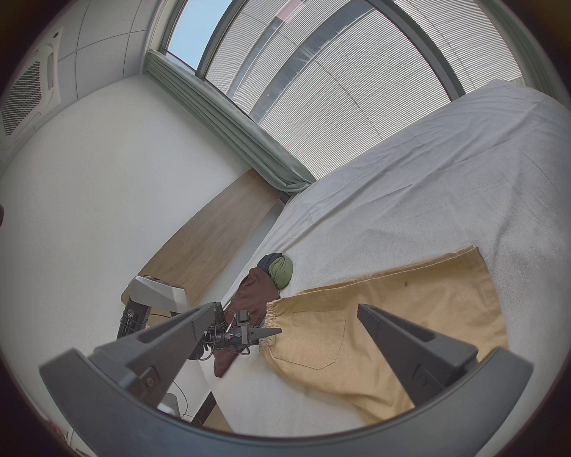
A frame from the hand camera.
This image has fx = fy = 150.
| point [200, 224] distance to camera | 97 cm |
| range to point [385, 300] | 23 cm |
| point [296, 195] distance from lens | 135 cm |
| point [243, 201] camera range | 123 cm |
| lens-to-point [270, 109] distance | 108 cm |
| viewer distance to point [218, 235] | 102 cm |
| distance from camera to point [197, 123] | 122 cm |
